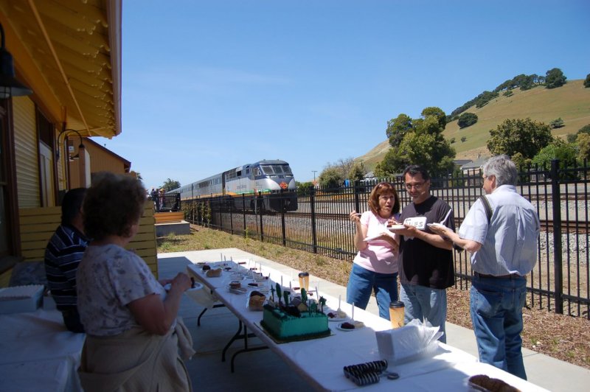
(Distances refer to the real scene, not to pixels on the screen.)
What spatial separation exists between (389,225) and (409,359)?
1611 mm

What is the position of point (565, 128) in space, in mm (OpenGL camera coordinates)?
(51799, 12932, -79750)

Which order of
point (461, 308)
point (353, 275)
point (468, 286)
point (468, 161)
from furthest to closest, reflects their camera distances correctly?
point (468, 161) > point (468, 286) > point (461, 308) > point (353, 275)

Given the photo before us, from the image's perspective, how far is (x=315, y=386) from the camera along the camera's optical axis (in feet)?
6.19

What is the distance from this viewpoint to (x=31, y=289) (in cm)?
352

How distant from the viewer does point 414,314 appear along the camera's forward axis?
135 inches

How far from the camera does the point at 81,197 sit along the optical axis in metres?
3.09

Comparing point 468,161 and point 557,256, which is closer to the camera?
point 557,256

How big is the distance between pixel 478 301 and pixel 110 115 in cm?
817

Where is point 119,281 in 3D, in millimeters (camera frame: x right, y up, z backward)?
(-679, -333, -1612)

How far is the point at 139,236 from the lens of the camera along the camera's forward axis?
22.9 ft

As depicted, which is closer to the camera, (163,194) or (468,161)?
(163,194)

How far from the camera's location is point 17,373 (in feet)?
7.63

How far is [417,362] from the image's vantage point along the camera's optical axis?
2049 millimetres

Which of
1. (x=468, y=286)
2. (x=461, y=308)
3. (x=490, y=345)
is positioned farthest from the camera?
(x=468, y=286)

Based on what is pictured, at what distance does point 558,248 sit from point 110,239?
5.39 m

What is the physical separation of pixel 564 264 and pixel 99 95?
910 cm

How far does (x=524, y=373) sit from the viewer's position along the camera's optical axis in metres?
2.90

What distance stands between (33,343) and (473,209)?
3054 millimetres

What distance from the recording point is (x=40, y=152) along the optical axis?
7363 millimetres

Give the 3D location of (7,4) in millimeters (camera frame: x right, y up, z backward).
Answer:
(-3055, 2035, -4426)

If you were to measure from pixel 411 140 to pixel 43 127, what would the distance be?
186ft

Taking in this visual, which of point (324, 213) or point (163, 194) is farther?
point (163, 194)
